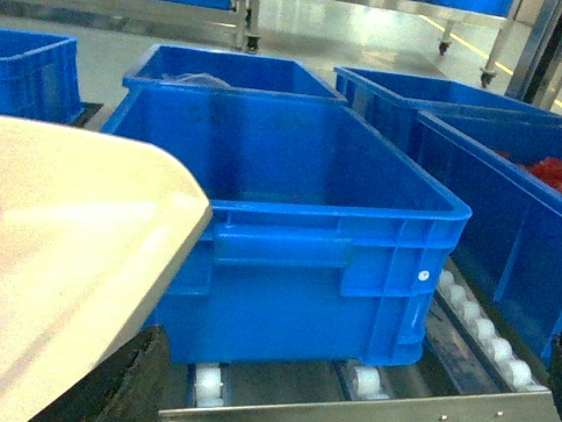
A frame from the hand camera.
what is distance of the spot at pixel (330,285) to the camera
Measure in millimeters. 380 millimeters.
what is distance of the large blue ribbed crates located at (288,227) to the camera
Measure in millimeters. 346 millimeters.
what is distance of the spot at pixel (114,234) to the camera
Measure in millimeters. 273 millimeters.
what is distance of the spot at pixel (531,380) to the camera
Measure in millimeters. 449 millimeters.
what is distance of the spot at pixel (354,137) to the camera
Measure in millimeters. 668 millimeters.
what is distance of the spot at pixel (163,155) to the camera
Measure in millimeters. 280 millimeters.
